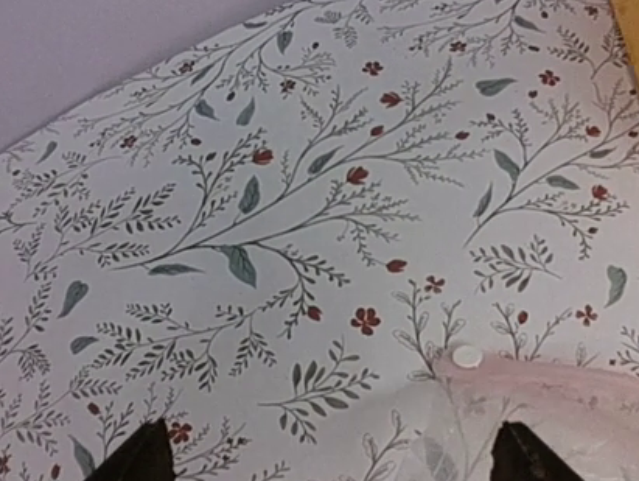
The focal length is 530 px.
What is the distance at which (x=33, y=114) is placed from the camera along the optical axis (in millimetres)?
455

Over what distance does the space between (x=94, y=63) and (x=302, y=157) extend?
0.24 m

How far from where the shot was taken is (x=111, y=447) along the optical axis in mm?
294

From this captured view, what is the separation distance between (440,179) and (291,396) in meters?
0.17

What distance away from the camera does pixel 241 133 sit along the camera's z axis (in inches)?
15.84

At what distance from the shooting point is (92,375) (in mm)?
321

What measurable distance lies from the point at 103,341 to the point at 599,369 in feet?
1.00

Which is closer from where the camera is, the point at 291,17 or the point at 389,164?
the point at 389,164

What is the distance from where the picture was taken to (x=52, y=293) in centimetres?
36.1

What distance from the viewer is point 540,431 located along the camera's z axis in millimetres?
253

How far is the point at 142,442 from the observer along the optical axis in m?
0.09

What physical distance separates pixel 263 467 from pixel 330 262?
0.429 feet

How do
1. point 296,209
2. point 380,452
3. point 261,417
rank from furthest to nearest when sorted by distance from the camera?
point 296,209 > point 261,417 > point 380,452

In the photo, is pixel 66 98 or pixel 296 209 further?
pixel 66 98

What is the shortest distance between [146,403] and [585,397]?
9.96 inches

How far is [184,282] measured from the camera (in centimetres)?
34.4

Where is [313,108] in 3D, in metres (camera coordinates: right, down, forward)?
(-0.005, -0.102, 0.401)

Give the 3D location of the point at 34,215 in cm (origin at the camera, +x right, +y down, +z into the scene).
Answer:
(-24.0, -1.6, 40.4)

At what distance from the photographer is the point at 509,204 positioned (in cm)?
32.5

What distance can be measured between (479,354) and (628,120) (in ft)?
0.69

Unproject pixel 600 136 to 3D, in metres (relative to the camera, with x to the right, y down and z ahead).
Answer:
(0.200, -0.070, 0.335)

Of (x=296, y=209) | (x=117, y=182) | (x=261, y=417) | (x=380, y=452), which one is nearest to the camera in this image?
(x=380, y=452)
